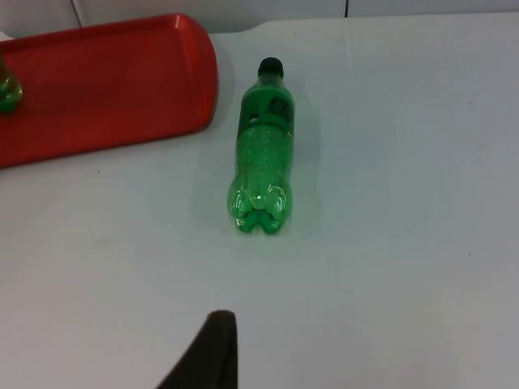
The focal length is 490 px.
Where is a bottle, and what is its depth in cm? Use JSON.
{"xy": [260, 192], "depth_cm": 45.4}
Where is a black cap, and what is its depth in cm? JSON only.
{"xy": [271, 65], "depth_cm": 59.5}
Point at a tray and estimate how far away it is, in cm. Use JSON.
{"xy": [134, 81], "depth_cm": 65.3}
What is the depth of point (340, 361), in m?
0.40
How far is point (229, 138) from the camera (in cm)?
57.8
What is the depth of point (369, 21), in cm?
72.1
